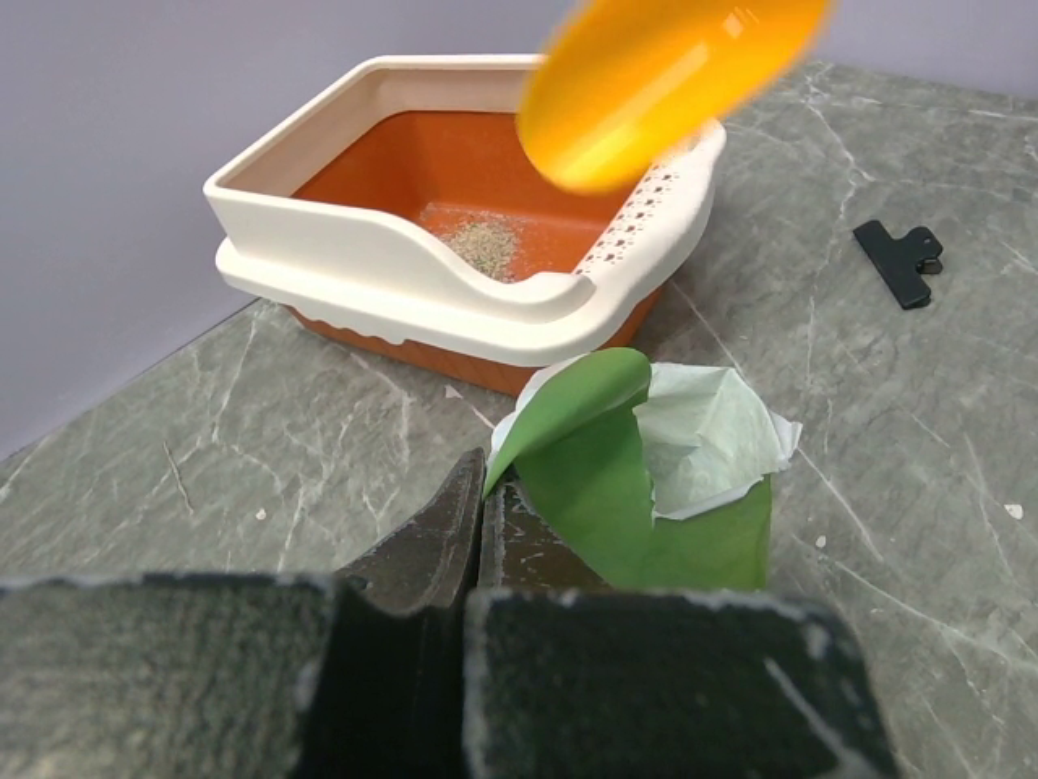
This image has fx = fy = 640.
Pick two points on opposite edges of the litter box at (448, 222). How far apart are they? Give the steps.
True span: about 27.2 cm
Edge pixels: (404, 361), (503, 55)
Span in the image = sqrt((503 - 404)^2 + (361 - 55)^2) = 322 px
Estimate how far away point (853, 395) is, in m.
0.433
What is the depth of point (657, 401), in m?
0.248
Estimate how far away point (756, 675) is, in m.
0.031
